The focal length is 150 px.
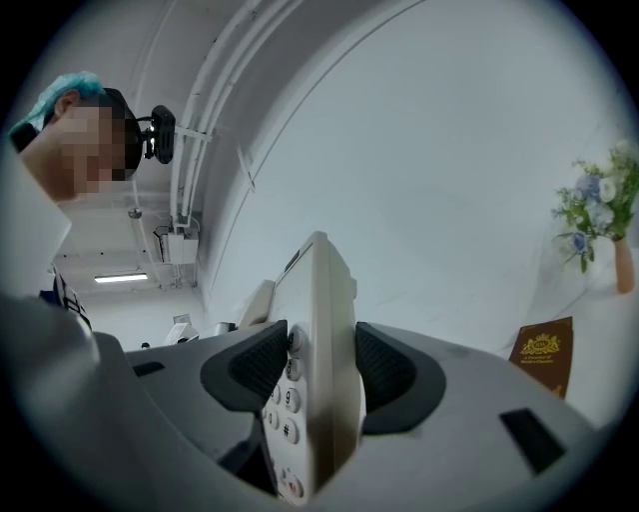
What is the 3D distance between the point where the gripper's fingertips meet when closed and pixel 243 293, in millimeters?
1444

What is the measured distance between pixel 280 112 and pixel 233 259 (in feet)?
4.559

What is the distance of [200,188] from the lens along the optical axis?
2121 millimetres

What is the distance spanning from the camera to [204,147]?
43.73 inches

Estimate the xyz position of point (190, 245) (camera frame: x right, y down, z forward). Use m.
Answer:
(-2.372, -0.107, 2.299)

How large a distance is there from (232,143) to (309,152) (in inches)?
57.68

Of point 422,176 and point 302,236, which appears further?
point 302,236

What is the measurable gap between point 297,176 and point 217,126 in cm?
168.3

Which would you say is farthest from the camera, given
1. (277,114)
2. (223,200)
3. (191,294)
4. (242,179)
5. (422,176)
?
(191,294)

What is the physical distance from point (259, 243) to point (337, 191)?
70.7 cm

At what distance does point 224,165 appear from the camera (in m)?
1.583

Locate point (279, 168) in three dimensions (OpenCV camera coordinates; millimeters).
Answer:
(-244, -515, 855)

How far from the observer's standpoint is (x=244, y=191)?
121.1cm

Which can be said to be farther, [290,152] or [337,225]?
[290,152]

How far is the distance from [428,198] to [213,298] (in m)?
3.263

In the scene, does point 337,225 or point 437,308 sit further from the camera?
point 337,225

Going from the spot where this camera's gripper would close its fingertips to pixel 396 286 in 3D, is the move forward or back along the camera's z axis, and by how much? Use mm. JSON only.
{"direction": "forward", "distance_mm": 340}

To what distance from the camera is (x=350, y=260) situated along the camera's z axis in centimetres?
55.6

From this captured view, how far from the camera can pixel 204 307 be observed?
359.8cm

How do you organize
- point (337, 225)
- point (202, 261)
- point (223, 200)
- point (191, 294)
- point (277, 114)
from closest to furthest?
point (337, 225) < point (277, 114) < point (223, 200) < point (202, 261) < point (191, 294)

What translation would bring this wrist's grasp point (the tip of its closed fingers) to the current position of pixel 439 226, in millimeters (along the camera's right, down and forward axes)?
(349, -123, 248)

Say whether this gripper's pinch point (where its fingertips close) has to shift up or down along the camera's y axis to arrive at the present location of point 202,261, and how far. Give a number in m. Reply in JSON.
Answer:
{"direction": "down", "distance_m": 0.176}

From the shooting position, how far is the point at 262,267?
1026mm

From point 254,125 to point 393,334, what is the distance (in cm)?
180.7

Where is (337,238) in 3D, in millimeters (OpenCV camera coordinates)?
(78, -51, 592)

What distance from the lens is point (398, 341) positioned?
6.2 cm

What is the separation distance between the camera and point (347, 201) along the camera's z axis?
1.817 ft
